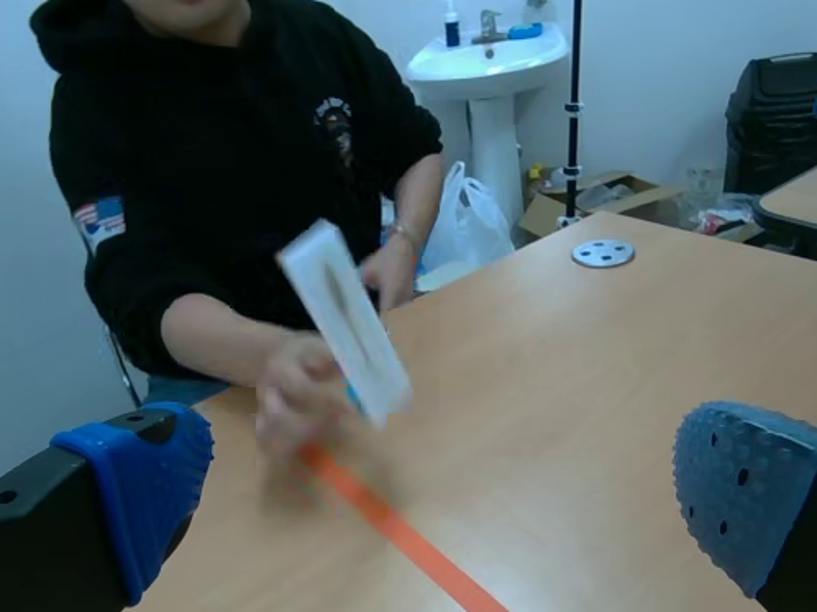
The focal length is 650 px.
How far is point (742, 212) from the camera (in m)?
1.947
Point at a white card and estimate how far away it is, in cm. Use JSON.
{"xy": [319, 268], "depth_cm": 41.5}
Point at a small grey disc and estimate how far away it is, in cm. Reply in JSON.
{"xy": [601, 255], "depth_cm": 81.4}
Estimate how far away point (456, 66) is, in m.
2.139
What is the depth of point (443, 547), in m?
0.464
